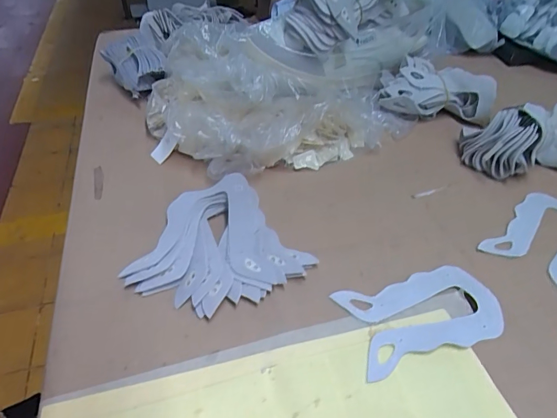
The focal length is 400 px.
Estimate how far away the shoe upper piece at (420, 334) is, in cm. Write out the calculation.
Opposite edges: (367, 357), (501, 307)
Physical span ≈ 11.8 cm
Span in pixels = √((501 - 367)² + (357 - 307)²) = 143 px
Distance from the camera = focal length · physical span / span in pixels = 400 · 11.8 / 143 = 33.0 cm
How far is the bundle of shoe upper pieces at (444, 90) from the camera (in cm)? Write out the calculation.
Opposite edges: (380, 78), (492, 108)
Physical span ≈ 15.6 cm
Span in pixels = √((492 - 380)² + (108 - 78)²) = 116 px
Distance from the camera = focal length · physical span / span in pixels = 400 · 15.6 / 116 = 53.8 cm
